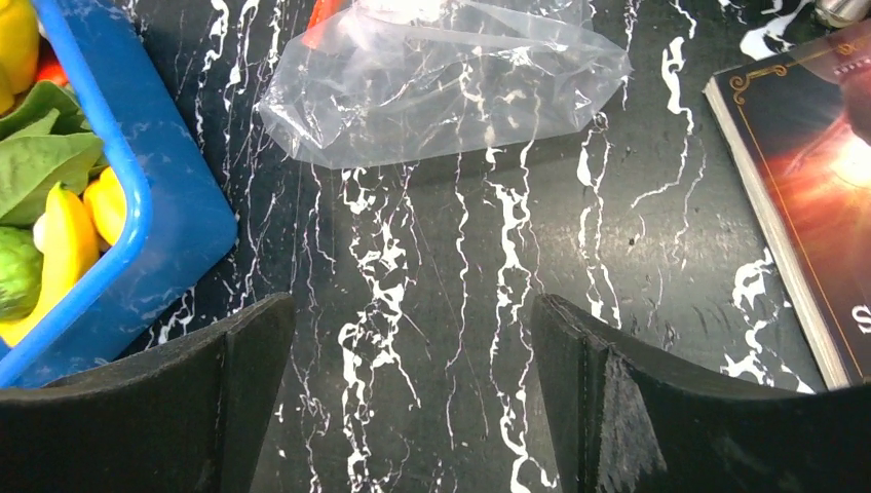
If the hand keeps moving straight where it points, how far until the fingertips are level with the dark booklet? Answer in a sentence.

Depth-wise, along the approach, the dark booklet lies in front of the fingers by 14.6 centimeters.

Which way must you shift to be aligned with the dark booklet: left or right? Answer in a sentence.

From the hand's current position, the dark booklet is to the right.

